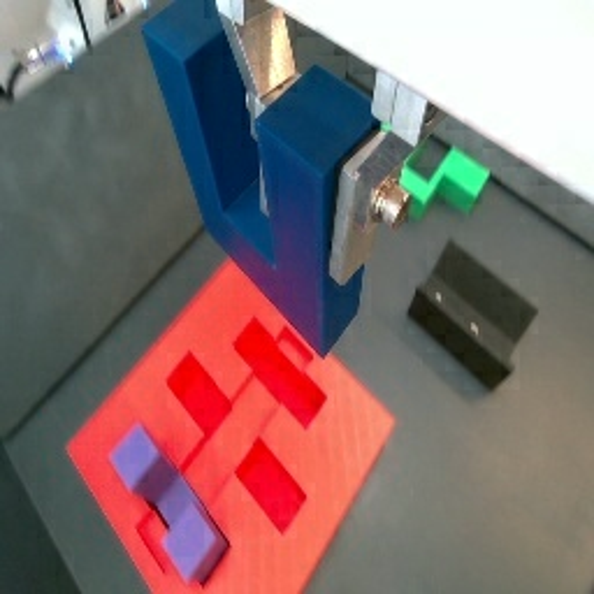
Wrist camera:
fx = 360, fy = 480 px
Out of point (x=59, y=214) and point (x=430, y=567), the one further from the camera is point (x=59, y=214).
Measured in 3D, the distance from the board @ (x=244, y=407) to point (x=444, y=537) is 226 mm.
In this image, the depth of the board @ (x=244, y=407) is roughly 375 mm.
